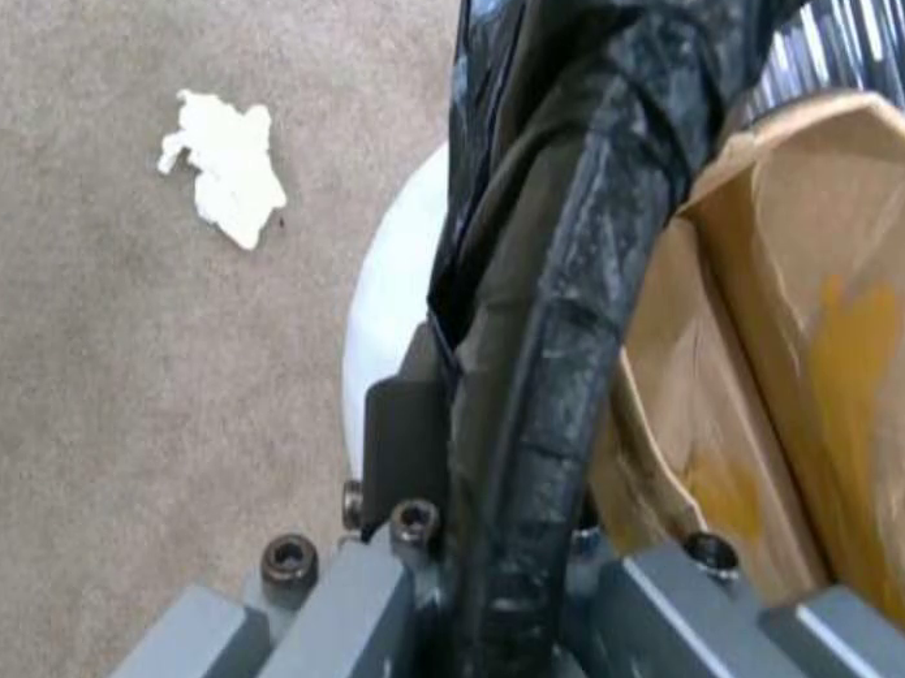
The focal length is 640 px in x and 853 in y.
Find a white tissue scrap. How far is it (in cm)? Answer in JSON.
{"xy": [240, 194], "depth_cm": 53.7}
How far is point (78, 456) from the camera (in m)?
0.447
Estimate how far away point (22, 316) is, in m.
0.448
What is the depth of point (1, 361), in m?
0.435
